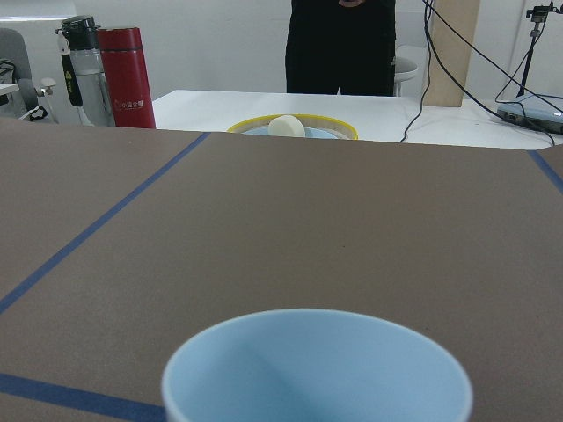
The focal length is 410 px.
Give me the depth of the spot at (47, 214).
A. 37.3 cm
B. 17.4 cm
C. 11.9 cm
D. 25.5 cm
A
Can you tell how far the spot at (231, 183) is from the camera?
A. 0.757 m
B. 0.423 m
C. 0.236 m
B
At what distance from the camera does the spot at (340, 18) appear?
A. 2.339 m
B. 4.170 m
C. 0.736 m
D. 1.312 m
D
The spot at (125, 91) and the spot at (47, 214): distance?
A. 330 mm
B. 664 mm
A
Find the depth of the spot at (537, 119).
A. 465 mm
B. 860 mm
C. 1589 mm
B
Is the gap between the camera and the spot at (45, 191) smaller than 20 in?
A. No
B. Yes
B
